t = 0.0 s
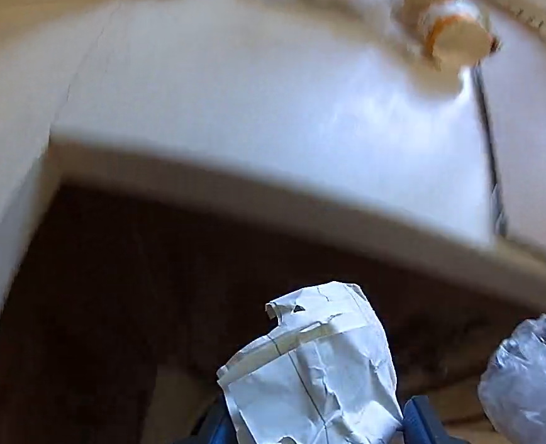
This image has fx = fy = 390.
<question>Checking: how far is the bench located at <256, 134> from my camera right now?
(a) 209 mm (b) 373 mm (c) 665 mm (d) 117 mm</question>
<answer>(a) 209 mm</answer>
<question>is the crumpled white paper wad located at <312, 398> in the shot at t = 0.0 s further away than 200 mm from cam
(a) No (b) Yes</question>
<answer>(a) No</answer>
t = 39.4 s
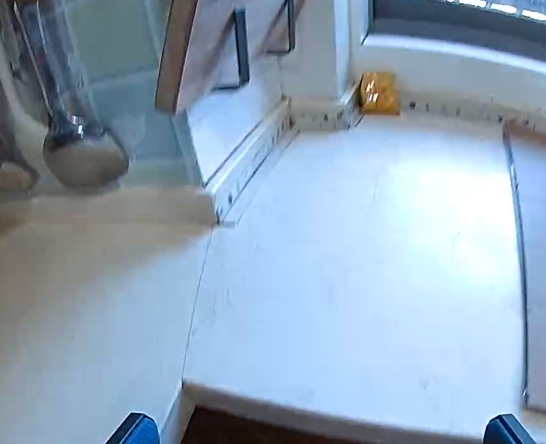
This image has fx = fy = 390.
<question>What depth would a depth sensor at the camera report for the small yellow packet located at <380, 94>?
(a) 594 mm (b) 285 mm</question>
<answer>(a) 594 mm</answer>
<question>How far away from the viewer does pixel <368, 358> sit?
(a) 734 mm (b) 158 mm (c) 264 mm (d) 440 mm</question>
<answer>(c) 264 mm</answer>
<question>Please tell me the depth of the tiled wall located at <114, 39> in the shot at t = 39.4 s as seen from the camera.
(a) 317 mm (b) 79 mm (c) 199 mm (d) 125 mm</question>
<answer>(a) 317 mm</answer>
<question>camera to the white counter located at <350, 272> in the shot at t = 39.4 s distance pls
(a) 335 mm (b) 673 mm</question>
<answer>(a) 335 mm</answer>
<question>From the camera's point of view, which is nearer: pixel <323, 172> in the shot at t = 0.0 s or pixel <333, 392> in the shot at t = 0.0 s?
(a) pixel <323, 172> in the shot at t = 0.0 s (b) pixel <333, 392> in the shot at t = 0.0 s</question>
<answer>(b) pixel <333, 392> in the shot at t = 0.0 s</answer>
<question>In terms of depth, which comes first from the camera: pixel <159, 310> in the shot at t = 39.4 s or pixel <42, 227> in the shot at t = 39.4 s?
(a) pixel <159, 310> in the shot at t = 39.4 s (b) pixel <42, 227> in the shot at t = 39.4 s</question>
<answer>(a) pixel <159, 310> in the shot at t = 39.4 s</answer>
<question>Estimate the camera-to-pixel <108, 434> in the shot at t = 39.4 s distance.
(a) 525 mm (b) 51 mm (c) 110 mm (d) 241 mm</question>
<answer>(d) 241 mm</answer>
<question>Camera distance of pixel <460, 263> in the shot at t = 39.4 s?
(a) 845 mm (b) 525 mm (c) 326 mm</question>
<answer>(c) 326 mm</answer>
